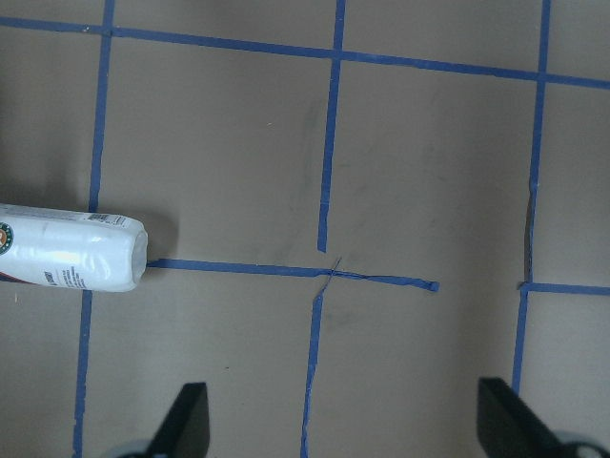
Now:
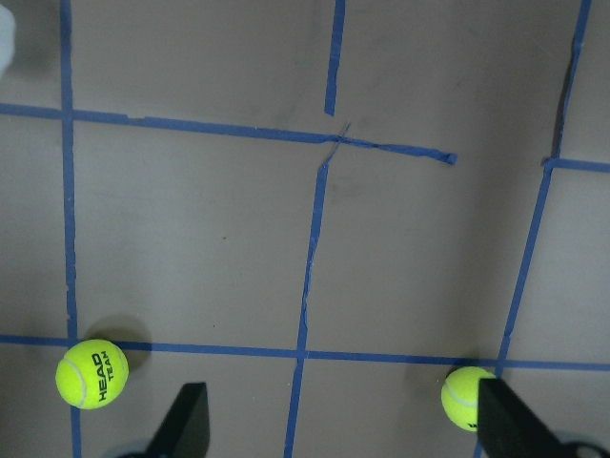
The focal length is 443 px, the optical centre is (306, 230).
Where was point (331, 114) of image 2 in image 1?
[323, 250]
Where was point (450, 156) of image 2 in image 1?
[432, 284]
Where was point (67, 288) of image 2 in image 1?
[74, 422]
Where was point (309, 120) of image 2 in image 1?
[304, 257]
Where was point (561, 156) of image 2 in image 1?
[534, 281]
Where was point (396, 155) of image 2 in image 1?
[384, 284]
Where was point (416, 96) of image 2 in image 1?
[398, 233]
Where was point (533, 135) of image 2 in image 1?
[506, 262]
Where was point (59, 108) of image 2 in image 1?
hidden
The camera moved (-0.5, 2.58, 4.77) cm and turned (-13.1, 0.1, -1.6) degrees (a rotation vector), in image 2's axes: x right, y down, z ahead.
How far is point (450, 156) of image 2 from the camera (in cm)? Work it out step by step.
Match in image 1: (432, 284)
Lens distortion: small
Corrected for the turn = (432, 284) rotated by (13.1, -0.1, 1.6) degrees = (431, 186)
Disparity in y = 186 - 156 = 30 px
Pixels from centre = 186 - 230 = -44 px
Depth = (focal length · move down - pixels from centre · move ahead) / disparity = (443 · 2.58 - (-44) · 4.77) / 30 = (1142.94 - (-209.88)) / 30 = 1352.82 / 30 = 45.1 cm
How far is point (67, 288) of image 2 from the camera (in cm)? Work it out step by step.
Match in image 1: (74, 422)
Lens distortion: small
Corrected for the turn = (74, 422) rotated by (13.1, -0.1, 1.6) degrees = (85, 305)
Disparity in x = 85 - 67 = 18 px
Pixels from centre = 85 - 306 = -221 px
Depth = (focal length · move right - pixels from centre · move ahead) / disparity = (443 · (-0.5) - (-221) · 4.77) / 18 = (-221.5 - (-1054.17)) / 18 = 832.67 / 18 = 46.3 cm
